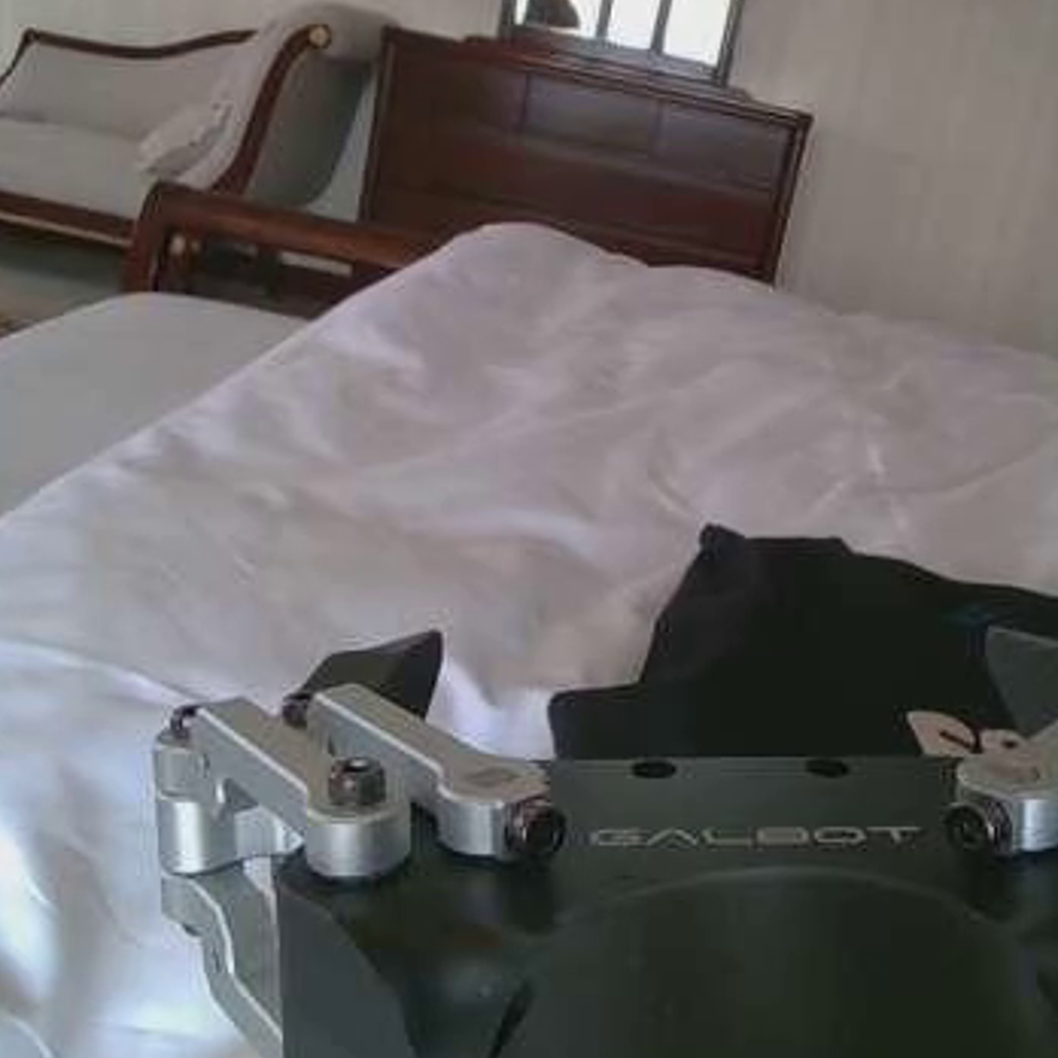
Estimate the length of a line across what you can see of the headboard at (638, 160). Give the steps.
Physical size ≈ 112.4 cm
Edge pixels: (374, 126), (793, 181)
Size in the image = sqrt((793 - 374)^2 + (181 - 126)^2) = 423 px
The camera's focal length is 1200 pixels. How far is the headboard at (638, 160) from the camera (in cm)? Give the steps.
Distance = focal length * physical size / size in the image = 1200 * 112.4 / 423 = 318.9 cm
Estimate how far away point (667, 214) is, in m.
3.224
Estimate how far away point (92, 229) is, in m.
3.001
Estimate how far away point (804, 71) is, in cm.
357.0
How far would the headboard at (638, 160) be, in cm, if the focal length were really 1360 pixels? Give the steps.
Distance = focal length * physical size / size in the image = 1360 * 112.4 / 423 = 361.4 cm
